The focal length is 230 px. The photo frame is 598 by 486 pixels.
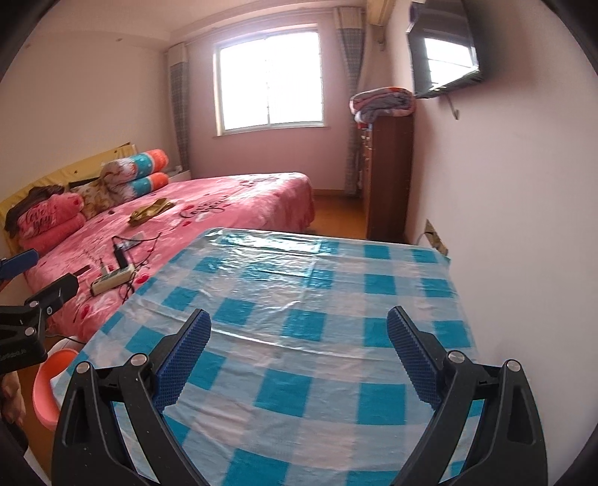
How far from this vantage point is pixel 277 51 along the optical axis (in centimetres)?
204.1

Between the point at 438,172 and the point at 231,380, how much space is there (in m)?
1.17

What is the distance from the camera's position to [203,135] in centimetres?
267.2

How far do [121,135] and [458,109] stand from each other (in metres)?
3.09

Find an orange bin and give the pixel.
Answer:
(47, 385)

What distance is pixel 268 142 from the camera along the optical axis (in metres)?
2.60

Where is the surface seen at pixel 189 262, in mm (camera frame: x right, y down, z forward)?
(-244, 33, 457)

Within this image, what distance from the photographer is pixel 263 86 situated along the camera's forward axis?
7.650 ft

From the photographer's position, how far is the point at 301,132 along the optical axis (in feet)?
8.13

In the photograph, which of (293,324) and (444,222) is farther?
(444,222)

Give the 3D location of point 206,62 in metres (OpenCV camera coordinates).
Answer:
(-1.286, -2.483, 2.149)

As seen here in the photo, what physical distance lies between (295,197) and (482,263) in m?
1.14

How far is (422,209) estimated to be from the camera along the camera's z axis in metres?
1.24

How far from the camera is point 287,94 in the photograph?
7.654 feet

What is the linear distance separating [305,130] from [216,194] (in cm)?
161.8

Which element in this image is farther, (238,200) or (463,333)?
(238,200)

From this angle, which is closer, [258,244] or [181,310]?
[181,310]

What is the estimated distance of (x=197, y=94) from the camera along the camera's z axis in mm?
2389
